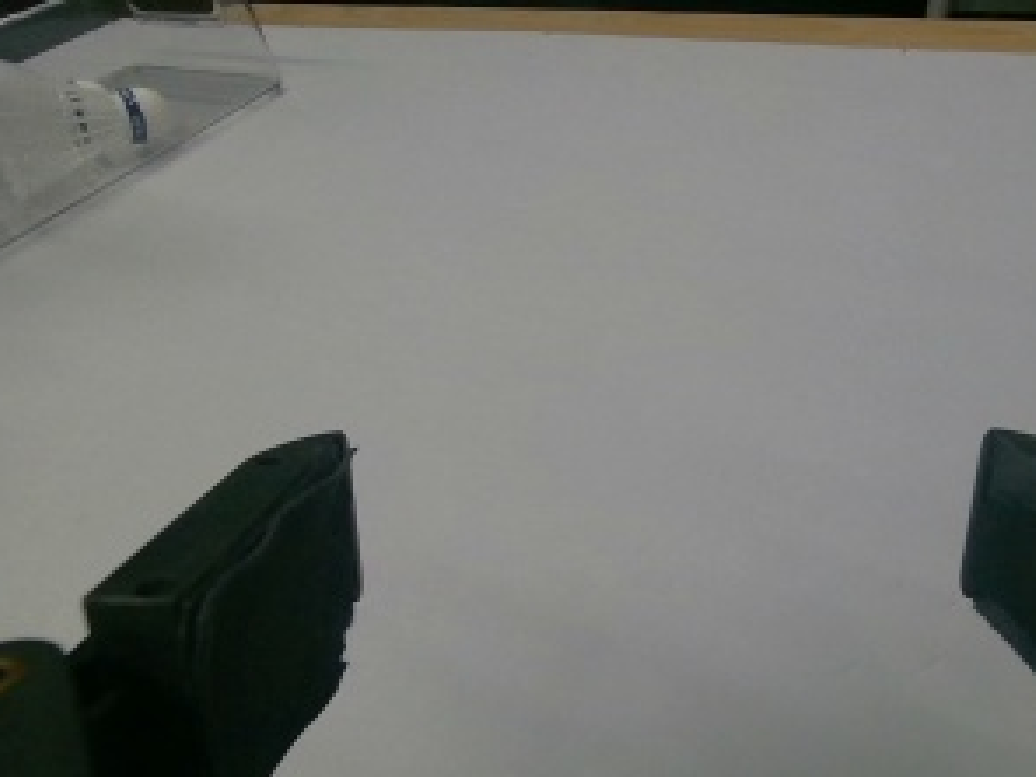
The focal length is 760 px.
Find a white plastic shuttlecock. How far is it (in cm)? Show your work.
Location: (40, 131)
Edges: (16, 227), (46, 79)
Size in pixels = √((46 - 16)² + (227 - 79)²) = 151 px
Actual size ≈ 6.9 cm
Depth = focal length × actual size / size in pixels = 760 × 6.9 / 151 = 34.7 cm
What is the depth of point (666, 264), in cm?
26.4
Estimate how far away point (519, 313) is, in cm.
25.4
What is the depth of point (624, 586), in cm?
17.6
